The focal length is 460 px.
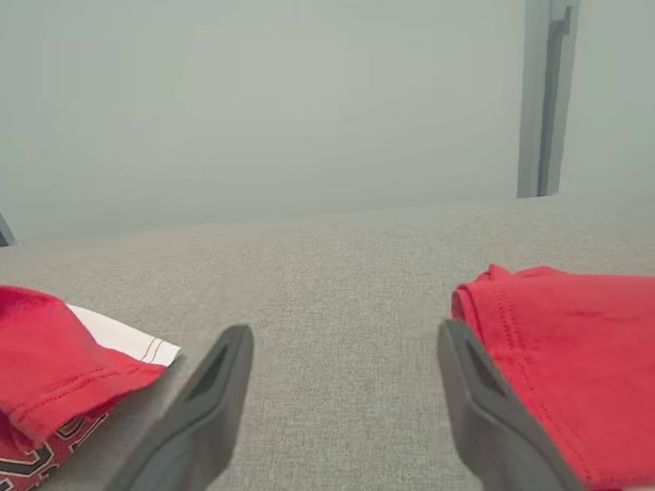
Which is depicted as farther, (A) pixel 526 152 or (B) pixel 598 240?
(A) pixel 526 152

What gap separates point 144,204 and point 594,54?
743 millimetres

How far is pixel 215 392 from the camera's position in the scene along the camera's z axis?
3.47 inches

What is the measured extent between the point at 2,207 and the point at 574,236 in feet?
3.107

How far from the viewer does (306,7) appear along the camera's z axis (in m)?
0.673

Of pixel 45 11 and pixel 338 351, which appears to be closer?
pixel 338 351

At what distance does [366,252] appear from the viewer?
1.229 ft

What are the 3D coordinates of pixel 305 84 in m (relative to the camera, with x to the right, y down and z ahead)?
(-0.032, -0.238, 0.717)

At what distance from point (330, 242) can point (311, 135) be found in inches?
15.09

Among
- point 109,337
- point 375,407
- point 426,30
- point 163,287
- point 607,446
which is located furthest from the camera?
point 426,30

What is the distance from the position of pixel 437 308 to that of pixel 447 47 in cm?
50.4

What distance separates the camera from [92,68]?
749 mm

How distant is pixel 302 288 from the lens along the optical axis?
336mm

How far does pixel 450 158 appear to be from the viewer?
2.410 feet

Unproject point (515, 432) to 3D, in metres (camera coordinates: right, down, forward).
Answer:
(0.031, 0.031, 0.073)

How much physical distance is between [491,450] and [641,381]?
166mm

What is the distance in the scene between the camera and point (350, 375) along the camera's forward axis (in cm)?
24.8

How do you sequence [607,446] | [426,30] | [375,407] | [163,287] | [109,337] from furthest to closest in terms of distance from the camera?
[426,30] > [163,287] > [109,337] > [375,407] > [607,446]

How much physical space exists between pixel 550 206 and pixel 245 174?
20.26 inches

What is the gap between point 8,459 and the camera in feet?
0.669

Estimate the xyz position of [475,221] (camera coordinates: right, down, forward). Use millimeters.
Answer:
(127, -21, 400)

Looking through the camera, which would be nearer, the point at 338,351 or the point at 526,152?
the point at 338,351

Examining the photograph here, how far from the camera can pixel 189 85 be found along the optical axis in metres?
0.743
